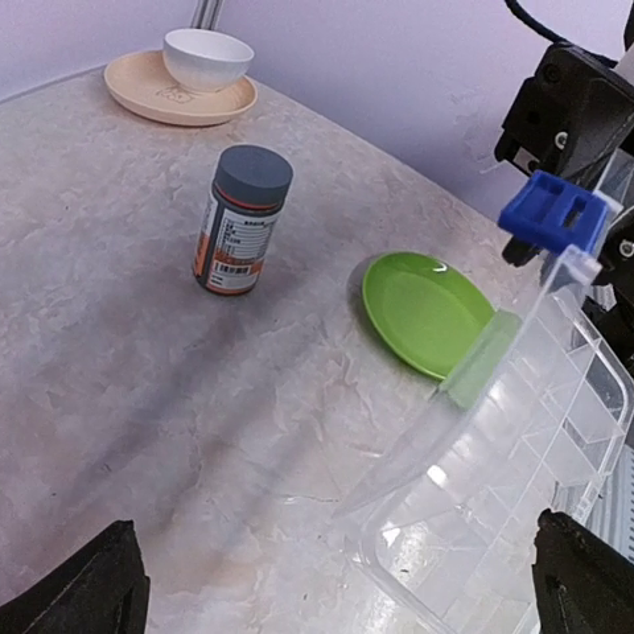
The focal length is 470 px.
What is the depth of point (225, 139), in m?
0.505
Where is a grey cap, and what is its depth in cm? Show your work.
Location: (254, 173)
Endpoints: (219, 164), (288, 187)
Apparent size = √((288 − 219)² + (187 − 164)²) = 73 px
True size ≈ 4.8 cm
Distance from the camera = focal length × true size ÷ apparent size = 470 × 4.8 ÷ 73 = 30.9 cm
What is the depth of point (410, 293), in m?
0.436
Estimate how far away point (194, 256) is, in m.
0.355
